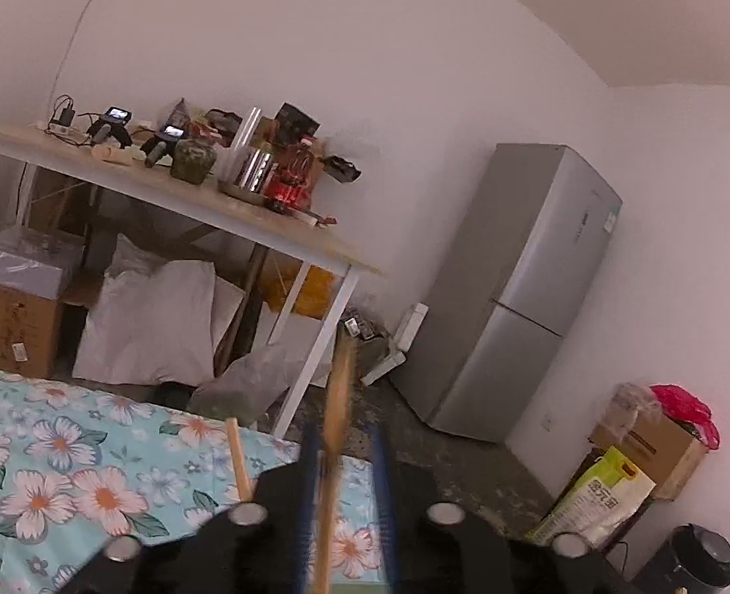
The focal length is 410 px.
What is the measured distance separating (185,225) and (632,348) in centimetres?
217.9

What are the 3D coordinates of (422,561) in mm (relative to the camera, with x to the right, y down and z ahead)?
(11, 48, 63)

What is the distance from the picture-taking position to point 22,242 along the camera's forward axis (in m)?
0.853

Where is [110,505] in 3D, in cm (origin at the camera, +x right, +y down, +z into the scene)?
(-20.3, 16.3, 24.7)

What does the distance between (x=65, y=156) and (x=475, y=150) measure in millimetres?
2041

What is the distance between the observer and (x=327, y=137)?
182.0 cm

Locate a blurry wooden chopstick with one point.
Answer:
[329, 490]

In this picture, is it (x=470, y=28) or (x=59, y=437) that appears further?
(x=470, y=28)

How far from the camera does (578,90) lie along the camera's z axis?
2.239 metres

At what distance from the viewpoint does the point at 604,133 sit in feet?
7.351

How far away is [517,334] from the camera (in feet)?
6.189

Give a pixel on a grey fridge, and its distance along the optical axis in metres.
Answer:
[524, 292], 1.822 metres

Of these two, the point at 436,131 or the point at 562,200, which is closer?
the point at 562,200

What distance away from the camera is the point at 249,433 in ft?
1.429

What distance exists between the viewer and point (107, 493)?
0.835 feet

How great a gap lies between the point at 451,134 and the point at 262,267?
4.252 ft

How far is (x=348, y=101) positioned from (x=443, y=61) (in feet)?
2.028

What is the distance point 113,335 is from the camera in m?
1.075

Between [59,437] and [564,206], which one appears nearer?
[59,437]

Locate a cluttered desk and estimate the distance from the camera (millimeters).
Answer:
(154, 186), 733 millimeters
